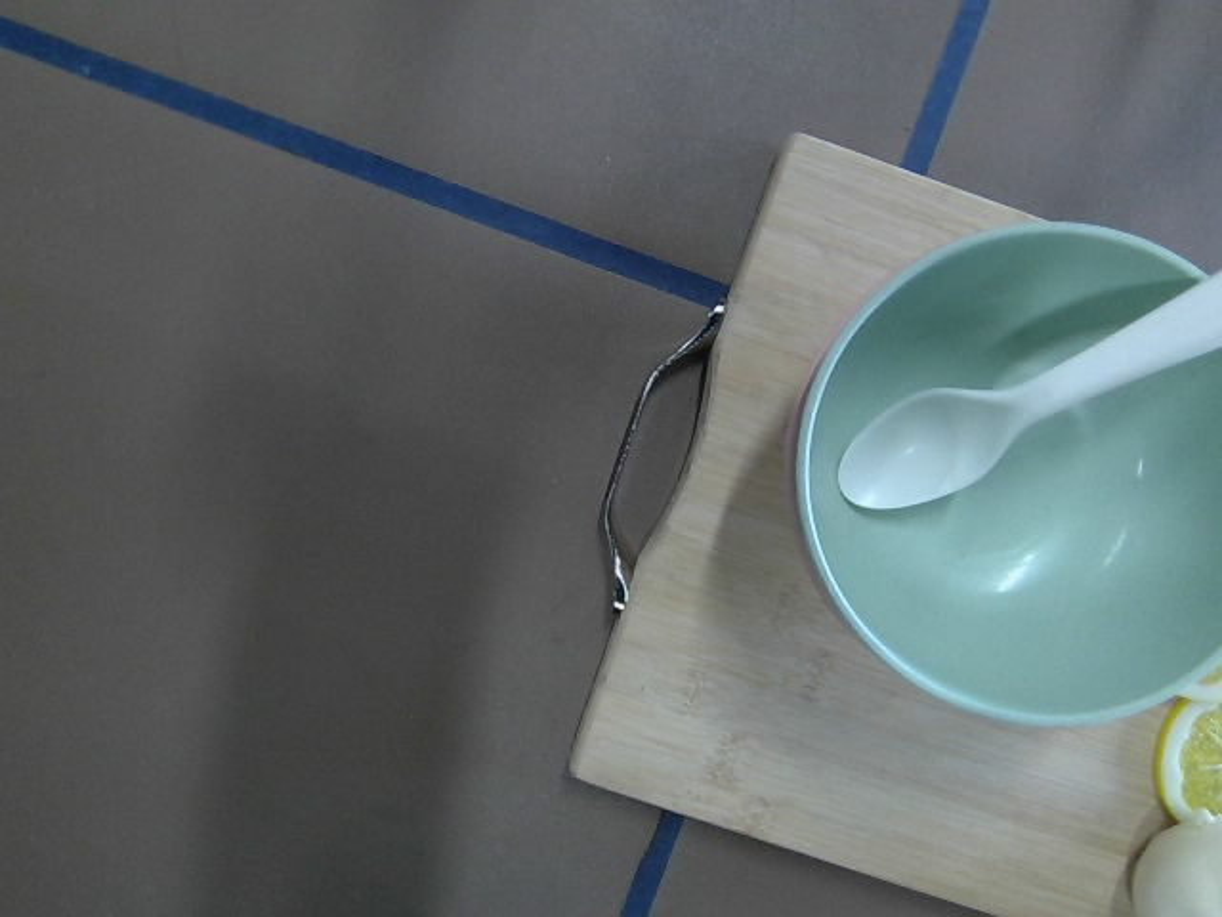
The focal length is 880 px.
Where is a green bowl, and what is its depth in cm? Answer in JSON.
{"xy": [1051, 593], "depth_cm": 28.0}
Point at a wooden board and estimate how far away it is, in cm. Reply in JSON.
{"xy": [739, 711], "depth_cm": 31.2}
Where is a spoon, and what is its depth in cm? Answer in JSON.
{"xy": [940, 438], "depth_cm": 27.4}
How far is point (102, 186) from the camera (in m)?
0.309
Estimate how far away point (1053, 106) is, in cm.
31.7
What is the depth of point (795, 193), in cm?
30.2
